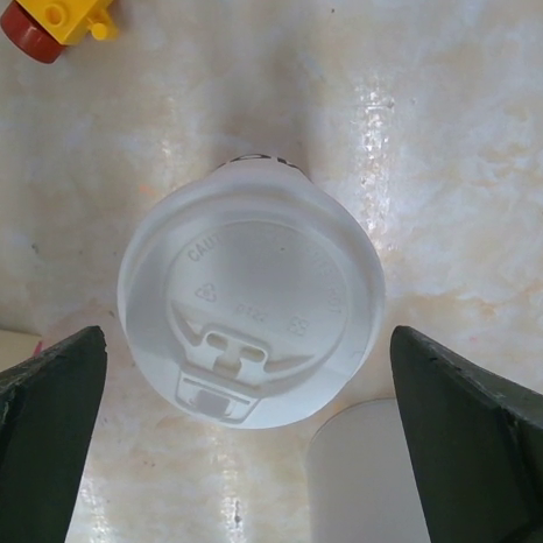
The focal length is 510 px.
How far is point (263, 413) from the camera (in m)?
0.173
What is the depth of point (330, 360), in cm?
16.6
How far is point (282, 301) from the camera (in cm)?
15.8
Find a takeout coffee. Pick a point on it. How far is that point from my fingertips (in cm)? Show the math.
Where the fingertips would meet: at (247, 336), depth ~ 14.9 cm
Takeout coffee: at (249, 322), depth ~ 16.1 cm
Ahead = object depth - fingertip depth = 16.1 - 14.9 = 1.2 cm
Right of the fingertips ~ 0.0 cm
Down from the fingertips ~ -0.3 cm
Distance = sqrt(ahead**2 + right**2 + down**2) = sqrt(1.2**2 + 0.0**2 + (-0.3)**2) = 1.2 cm
